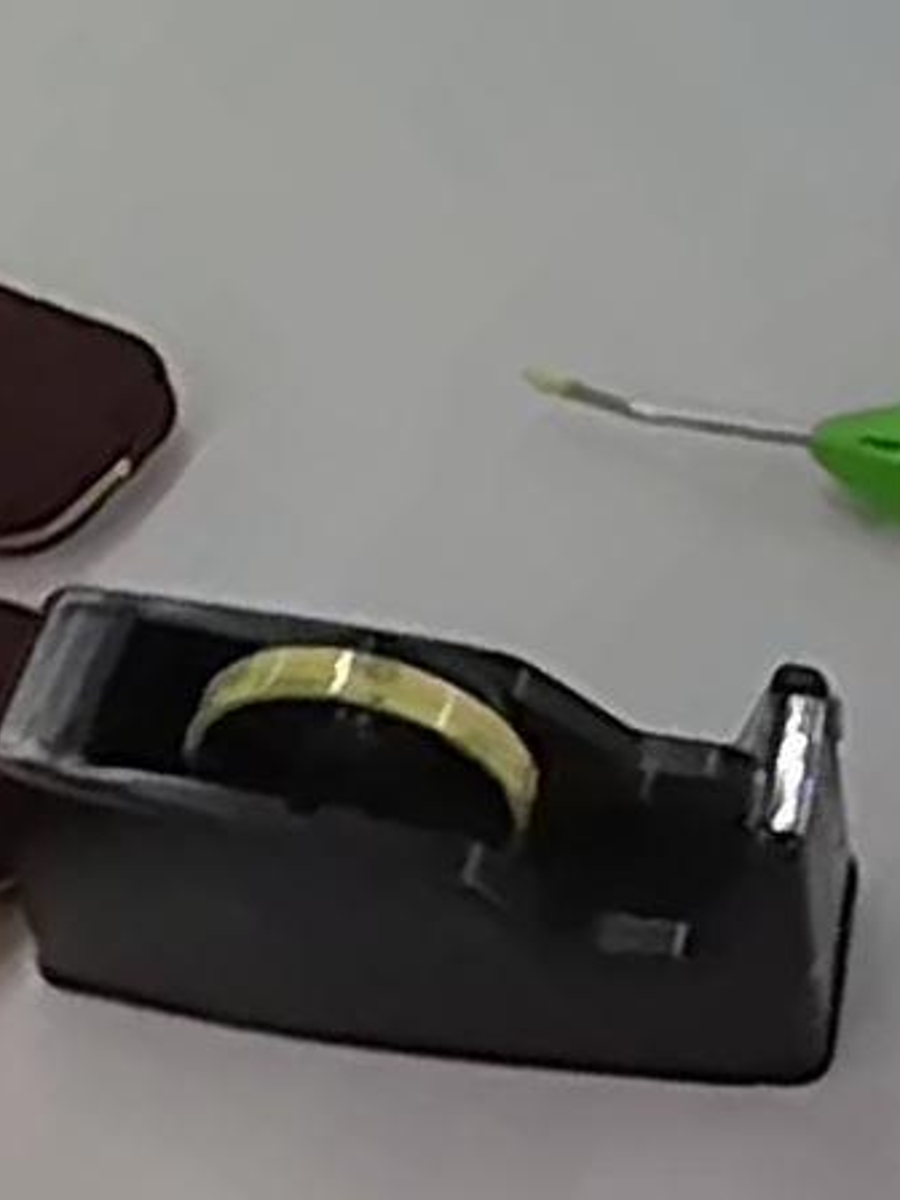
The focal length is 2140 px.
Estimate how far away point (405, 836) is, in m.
0.49
